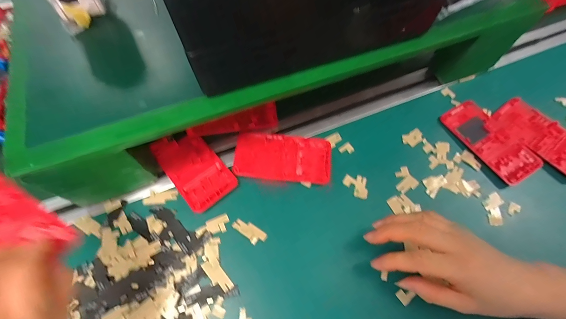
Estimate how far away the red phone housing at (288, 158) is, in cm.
35.2
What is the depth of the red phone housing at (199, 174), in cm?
34.5
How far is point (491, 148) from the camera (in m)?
0.359
